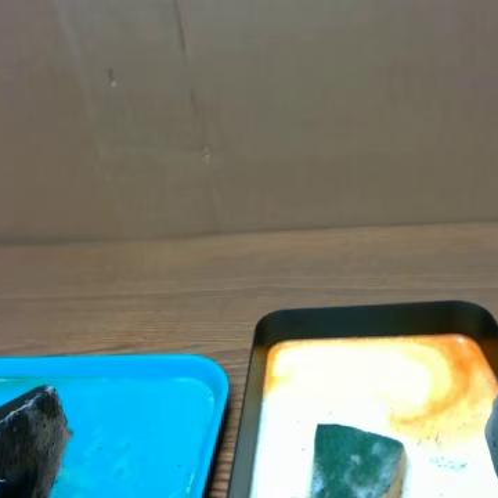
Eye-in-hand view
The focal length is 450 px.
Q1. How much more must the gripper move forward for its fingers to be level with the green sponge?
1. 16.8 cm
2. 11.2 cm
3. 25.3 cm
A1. 2.

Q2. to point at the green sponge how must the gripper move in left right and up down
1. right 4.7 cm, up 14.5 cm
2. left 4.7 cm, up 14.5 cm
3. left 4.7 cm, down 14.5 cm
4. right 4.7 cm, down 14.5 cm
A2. 4.

